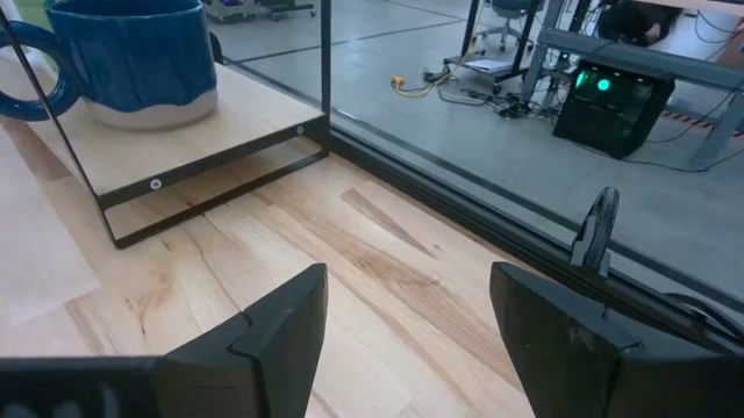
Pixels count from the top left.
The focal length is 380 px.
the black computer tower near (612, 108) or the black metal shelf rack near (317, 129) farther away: black computer tower
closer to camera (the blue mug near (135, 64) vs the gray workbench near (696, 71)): blue mug
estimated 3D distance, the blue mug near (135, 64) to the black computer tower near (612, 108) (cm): 264
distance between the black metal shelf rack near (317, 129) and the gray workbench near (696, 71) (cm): 265
